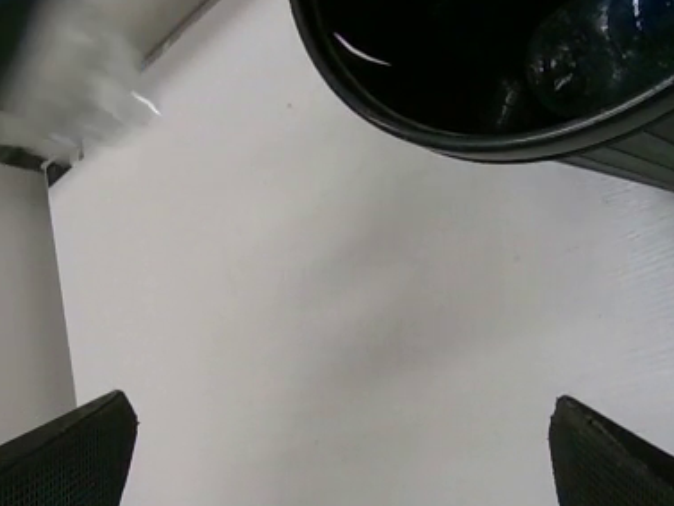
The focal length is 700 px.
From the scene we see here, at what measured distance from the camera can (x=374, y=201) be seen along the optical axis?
0.630m

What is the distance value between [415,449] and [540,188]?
0.773 ft

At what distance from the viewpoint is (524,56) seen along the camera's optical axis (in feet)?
1.343

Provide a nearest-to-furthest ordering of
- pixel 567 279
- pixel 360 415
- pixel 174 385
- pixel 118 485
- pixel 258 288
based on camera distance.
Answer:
pixel 118 485
pixel 567 279
pixel 360 415
pixel 258 288
pixel 174 385

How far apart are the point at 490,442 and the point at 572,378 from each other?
0.280ft

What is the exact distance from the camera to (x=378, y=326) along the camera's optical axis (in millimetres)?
615

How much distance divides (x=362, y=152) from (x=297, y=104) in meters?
0.104

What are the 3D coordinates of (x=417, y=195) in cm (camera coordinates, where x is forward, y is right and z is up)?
(59.8, 6.8, 4.7)

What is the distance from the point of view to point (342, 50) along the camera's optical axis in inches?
12.08

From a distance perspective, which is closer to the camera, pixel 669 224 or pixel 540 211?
pixel 669 224

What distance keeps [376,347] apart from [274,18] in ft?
1.181

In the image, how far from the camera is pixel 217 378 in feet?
2.513

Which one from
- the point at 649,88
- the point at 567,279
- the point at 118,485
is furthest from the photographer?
the point at 567,279

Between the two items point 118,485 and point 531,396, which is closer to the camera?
point 118,485

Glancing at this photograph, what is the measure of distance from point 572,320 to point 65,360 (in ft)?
2.596

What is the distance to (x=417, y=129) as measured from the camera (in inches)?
10.18

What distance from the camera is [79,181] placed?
1.008 metres

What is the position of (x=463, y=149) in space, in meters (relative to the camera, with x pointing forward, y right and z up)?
(0.245, 0.044, 0.035)

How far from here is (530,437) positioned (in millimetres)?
504

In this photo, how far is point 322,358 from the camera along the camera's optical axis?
0.658 meters

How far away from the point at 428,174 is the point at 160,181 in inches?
15.79

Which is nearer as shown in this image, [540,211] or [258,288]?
[540,211]

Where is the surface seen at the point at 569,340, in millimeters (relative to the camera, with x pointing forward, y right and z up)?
(491, 167, -63)
